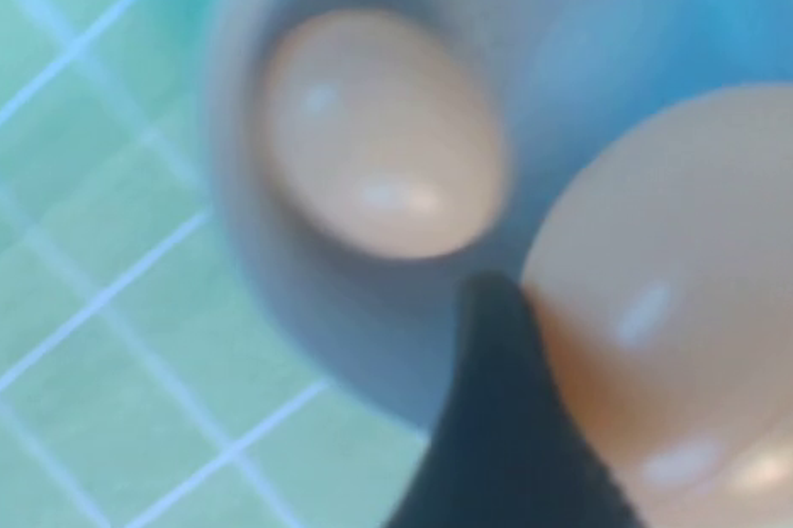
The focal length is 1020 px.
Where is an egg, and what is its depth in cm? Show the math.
Location: (381, 131)
Edge pixels: (283, 40), (478, 235)
Size in pixels = √((478 - 283)² + (235 - 40)²) = 276 px
True size ≈ 5.3 cm
Distance = focal length · true size / size in pixels = 1020 · 5.3 / 276 = 19.6 cm
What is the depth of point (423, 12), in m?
0.22
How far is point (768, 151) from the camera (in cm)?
11.0
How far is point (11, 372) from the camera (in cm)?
25.4
